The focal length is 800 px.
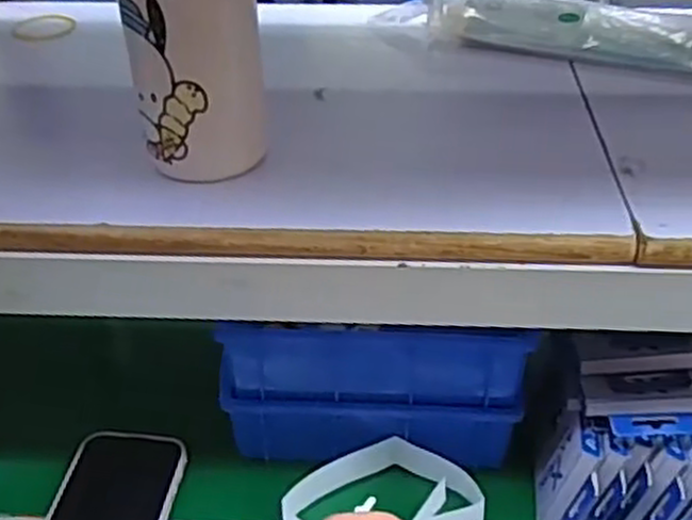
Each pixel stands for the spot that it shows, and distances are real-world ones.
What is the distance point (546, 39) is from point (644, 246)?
0.209 m

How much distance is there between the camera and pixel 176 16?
356mm

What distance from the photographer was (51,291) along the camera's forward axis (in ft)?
1.412

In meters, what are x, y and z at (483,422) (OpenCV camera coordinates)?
(0.088, 0.104, 0.517)

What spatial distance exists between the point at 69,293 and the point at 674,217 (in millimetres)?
313

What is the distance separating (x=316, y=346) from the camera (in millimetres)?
515

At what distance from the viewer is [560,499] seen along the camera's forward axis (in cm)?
49.4

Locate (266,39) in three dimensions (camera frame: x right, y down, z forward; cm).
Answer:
(-5.5, -15.4, 56.1)

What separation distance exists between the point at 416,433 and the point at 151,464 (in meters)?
0.178

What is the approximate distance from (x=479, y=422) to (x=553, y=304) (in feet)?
0.296

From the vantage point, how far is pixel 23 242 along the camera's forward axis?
0.392 meters

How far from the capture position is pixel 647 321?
469 millimetres

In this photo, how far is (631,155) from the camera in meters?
0.428

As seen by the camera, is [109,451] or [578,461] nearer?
[578,461]

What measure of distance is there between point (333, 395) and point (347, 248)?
163 mm

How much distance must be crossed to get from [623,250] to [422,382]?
185 millimetres

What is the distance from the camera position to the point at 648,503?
48.2 cm

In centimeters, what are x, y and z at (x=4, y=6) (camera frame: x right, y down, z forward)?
(-26.5, -19.7, 62.5)

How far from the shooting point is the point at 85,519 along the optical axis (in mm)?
513
